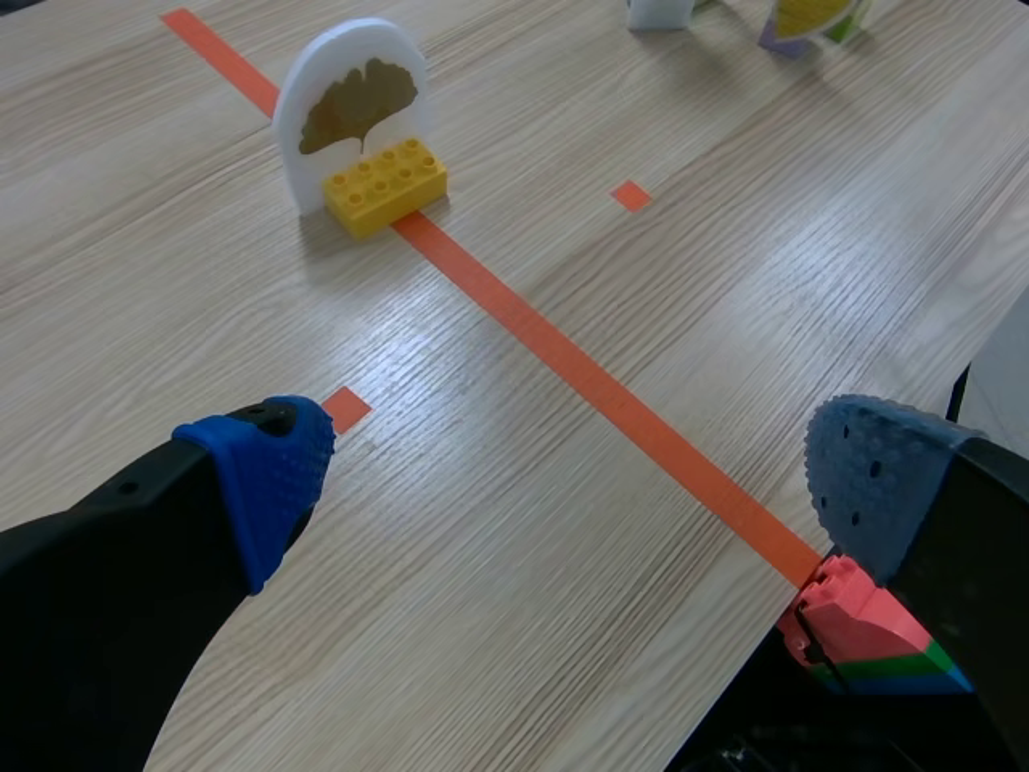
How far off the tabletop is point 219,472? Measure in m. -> 0.199
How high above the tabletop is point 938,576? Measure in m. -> 0.195
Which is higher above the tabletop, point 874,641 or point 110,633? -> point 110,633
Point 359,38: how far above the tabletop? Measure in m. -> 0.096
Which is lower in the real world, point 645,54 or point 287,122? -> point 645,54
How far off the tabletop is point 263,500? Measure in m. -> 0.190
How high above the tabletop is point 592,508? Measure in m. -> 0.000
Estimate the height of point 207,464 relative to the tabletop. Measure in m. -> 0.201
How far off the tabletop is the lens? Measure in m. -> 0.278
